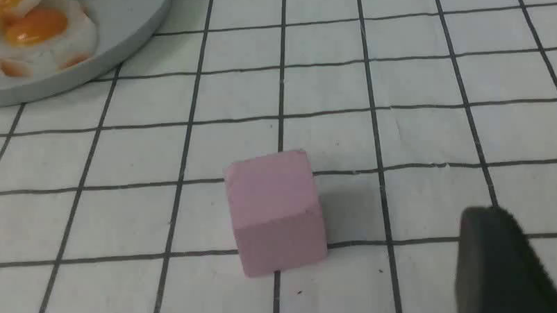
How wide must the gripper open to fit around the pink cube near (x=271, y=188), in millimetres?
Just about 34 millimetres.
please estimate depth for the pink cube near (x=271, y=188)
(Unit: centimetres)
24.7 centimetres from the camera.
